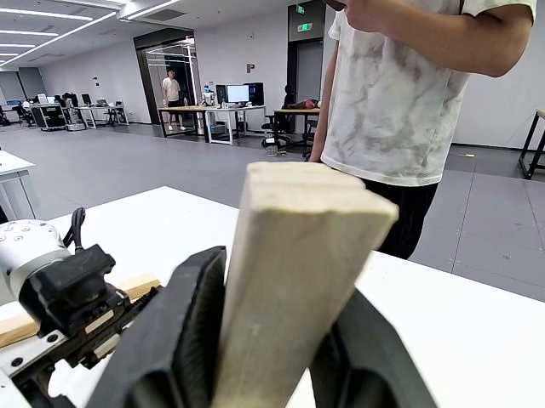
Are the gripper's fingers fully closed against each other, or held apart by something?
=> Held apart by a wooden piece
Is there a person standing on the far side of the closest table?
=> Yes
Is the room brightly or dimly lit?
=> Brightly lit
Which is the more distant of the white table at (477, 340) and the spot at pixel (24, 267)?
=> the white table at (477, 340)
